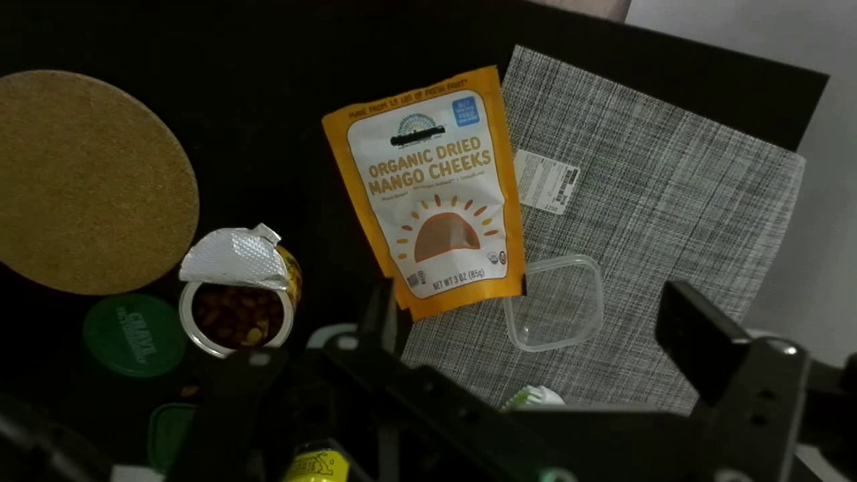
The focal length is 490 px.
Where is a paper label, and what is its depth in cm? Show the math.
Location: (546, 176)
Edges: (515, 174), (571, 192)
Span in the image = sqrt((571 - 515)**2 + (192 - 174)**2) = 59 px
Real span ~ 5.4 cm
Distance = focal length * real span / span in the image = 490 * 5.4 / 59 = 44.8 cm
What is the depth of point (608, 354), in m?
0.505
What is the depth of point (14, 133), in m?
0.370
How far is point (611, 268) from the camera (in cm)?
46.9
